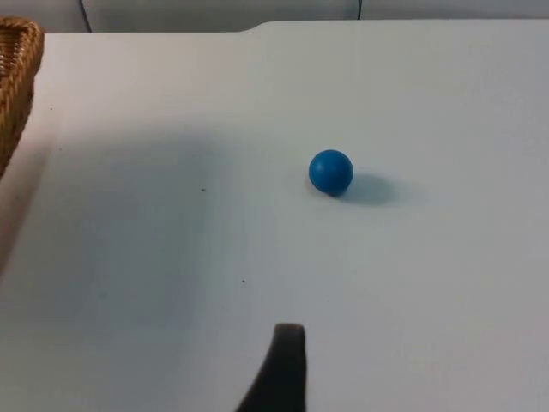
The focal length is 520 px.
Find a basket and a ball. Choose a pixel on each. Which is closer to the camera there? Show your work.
Basket: at (16, 86), depth ≈ 44.1 cm
Ball: at (332, 172), depth ≈ 50.0 cm
Depths: 44.1 < 50.0
Closer: basket
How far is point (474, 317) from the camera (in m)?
0.43
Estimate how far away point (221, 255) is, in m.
0.48
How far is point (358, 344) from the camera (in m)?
0.42
